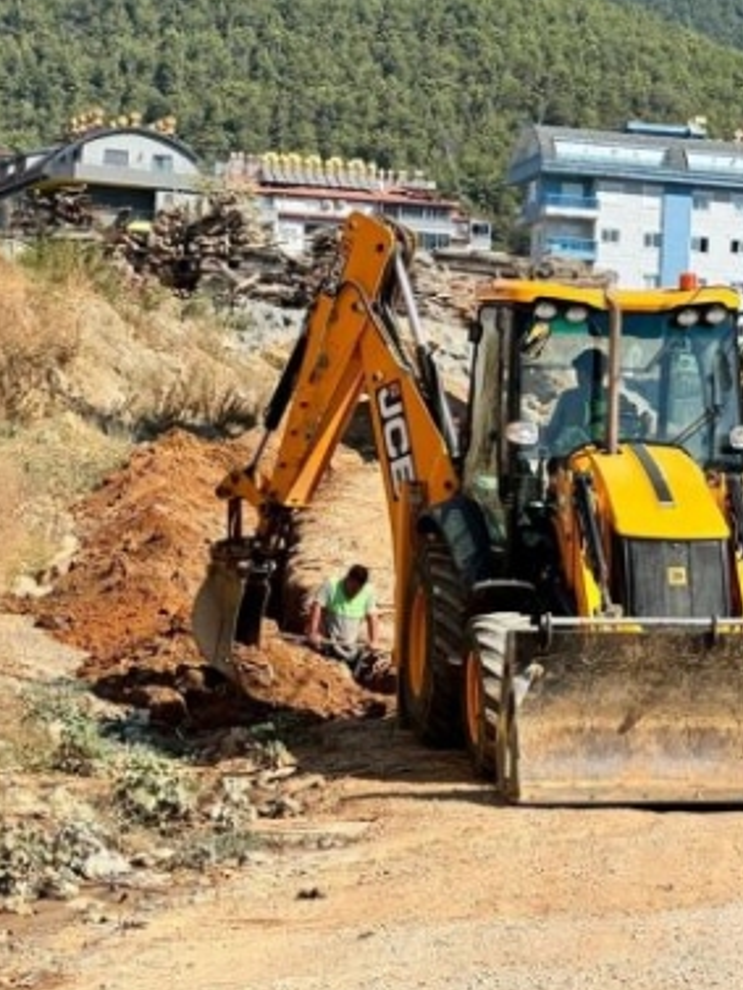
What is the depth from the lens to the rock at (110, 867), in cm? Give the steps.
Edges: (82, 872), (129, 860)
Actual size across the line of sight ≈ 22.8 cm
Size in the image = √((129 − 82)² + (872 − 860)²) = 49 px
Focal length ≈ 2470 px
Depth = focal length × actual size / size in the image = 2470 × 22.8 / 49 = 1149.3 cm
